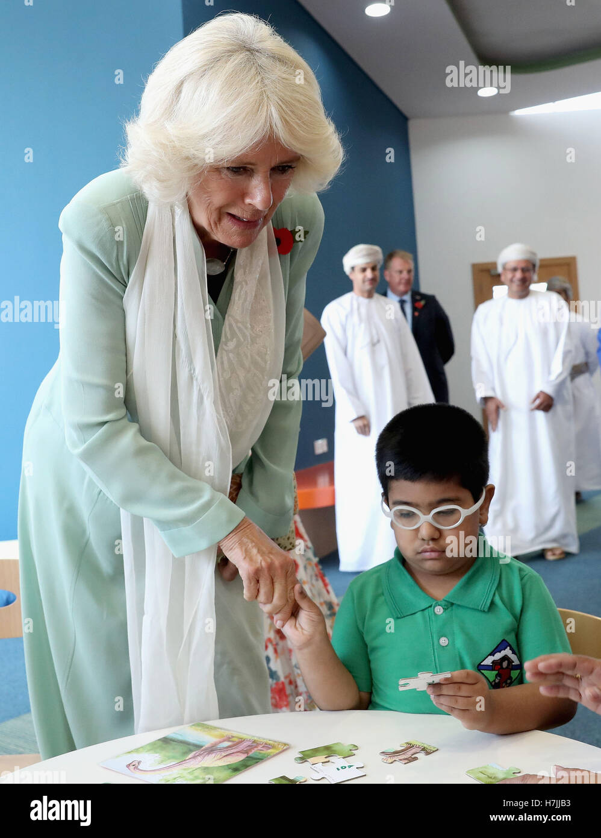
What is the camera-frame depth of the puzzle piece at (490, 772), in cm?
85.7
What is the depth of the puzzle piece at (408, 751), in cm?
91.4
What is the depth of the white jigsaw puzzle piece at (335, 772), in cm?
86.1
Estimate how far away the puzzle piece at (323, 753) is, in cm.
91.3
